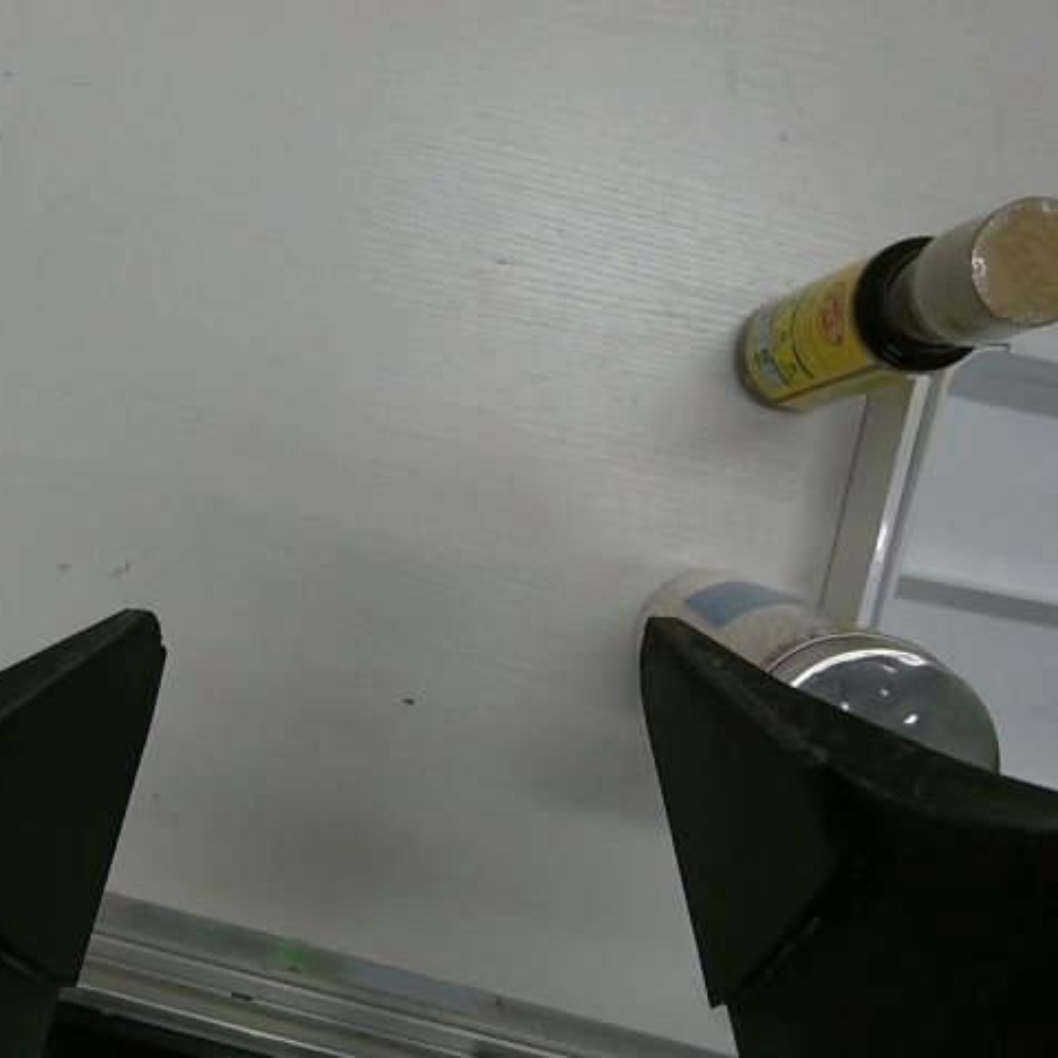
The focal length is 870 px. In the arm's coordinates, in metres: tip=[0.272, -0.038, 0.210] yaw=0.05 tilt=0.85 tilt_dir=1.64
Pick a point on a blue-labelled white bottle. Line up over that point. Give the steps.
Blue-labelled white bottle: at (840, 662)
Where the gripper would land: (429, 560)
Error right in the picture ≈ 0.097 m
Error up in the picture ≈ -0.013 m
Picture right, in the arm's axes = (cos(yaw), sin(yaw)) = (cos(0.05), sin(0.05)) = (0.999, 0.050)
Picture up, in the arm's axes = (-sin(yaw), cos(yaw)) = (-0.050, 0.999)
Move = error right × picture right + error up × picture up = 0.097 × (0.999, 0.050) + (-0.013) × (-0.050, 0.999) = (0.098, -0.008) m
New position = tip + move = (0.272, -0.038) + (0.098, -0.008) = (0.370, -0.046) m
Length of the move = √(0.098² + (-0.008)²) = 0.098 m
Already lined up (within 0.02 m)? 0.098 ≥ 0.02, so no
